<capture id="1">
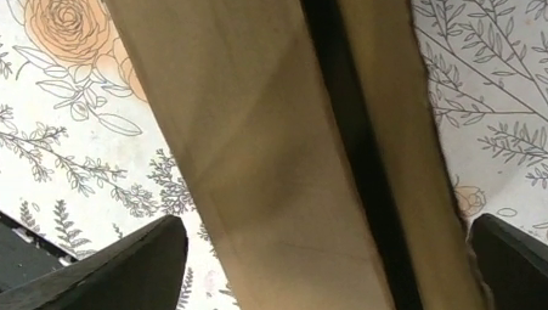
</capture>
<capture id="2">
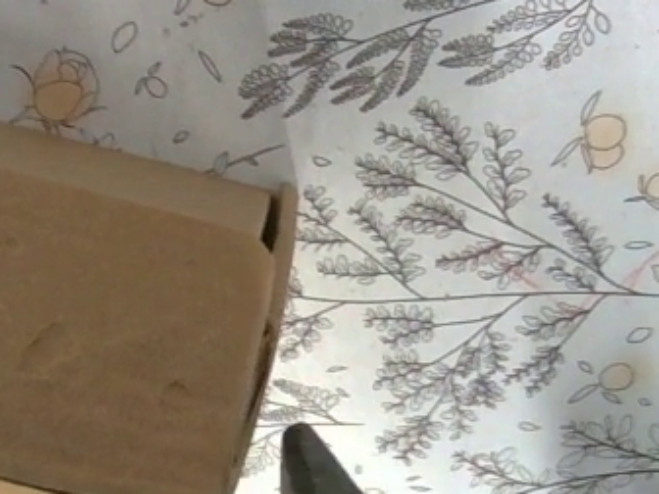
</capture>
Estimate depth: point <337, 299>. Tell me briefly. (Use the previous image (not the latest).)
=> The camera is 5.2 in from point <337, 299>.
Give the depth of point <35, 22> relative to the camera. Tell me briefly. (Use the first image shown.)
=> 9.1 in or so.
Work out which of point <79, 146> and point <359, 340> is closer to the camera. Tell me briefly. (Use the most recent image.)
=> Pretty sure it's point <79, 146>.
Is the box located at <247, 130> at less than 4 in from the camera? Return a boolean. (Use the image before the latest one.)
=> false
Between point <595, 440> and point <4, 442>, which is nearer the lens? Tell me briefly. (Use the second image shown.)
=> I'd say point <4, 442>.
